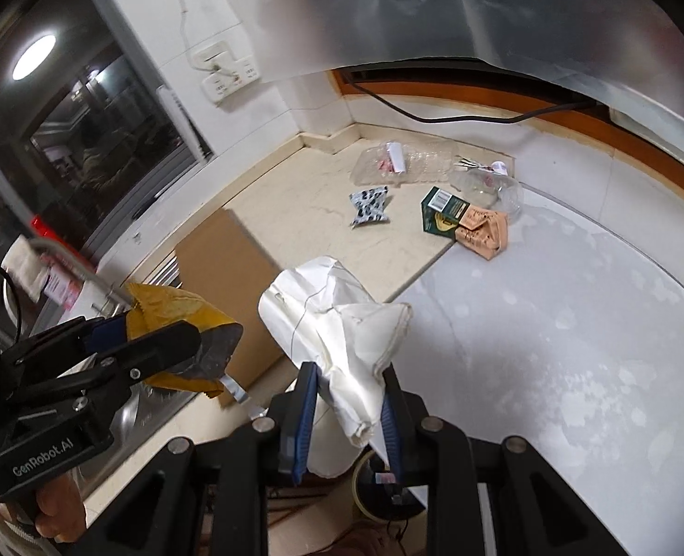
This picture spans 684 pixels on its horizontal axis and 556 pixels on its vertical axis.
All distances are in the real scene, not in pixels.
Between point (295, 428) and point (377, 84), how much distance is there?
550mm

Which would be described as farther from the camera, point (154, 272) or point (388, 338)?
point (154, 272)

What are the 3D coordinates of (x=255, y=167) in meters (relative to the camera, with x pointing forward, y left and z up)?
(0.676, 0.223, 0.287)

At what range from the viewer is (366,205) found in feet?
1.33

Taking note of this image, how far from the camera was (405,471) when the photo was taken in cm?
6.1

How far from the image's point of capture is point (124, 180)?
0.59 metres

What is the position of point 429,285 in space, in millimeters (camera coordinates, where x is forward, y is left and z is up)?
(310, -98, -8)

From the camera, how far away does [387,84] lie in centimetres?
42.2

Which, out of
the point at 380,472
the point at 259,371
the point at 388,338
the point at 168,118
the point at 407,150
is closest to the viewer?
the point at 388,338

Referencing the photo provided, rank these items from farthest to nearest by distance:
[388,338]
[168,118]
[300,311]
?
[168,118], [300,311], [388,338]

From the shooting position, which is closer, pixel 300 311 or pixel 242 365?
pixel 300 311

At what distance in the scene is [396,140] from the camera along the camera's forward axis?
0.53 m

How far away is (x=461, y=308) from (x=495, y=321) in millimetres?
40

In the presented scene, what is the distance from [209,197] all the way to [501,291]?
676mm

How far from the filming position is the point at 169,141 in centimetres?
61.7

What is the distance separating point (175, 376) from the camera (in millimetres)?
126

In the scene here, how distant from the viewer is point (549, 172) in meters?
0.29

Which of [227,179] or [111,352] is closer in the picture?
[111,352]

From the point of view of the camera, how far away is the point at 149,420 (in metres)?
0.34

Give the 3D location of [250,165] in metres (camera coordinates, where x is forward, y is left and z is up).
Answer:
(0.675, 0.236, 0.294)

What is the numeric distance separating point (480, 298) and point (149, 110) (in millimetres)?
863

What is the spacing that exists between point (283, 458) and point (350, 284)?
0.266 feet

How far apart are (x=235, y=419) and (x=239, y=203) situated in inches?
19.92
